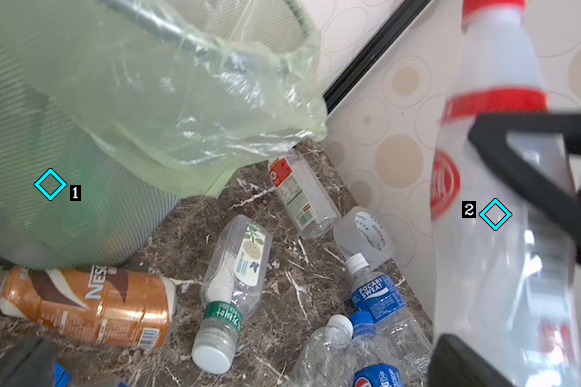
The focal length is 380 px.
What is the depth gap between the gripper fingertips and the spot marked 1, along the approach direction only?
Close to 16.9 cm.

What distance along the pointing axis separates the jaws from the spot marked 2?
Roughly 7.9 cm ahead of the tips.

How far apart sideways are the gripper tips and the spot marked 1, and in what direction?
For the spot marked 1: 13.0 cm left.

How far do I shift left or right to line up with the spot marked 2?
It comes to 11.9 cm right.

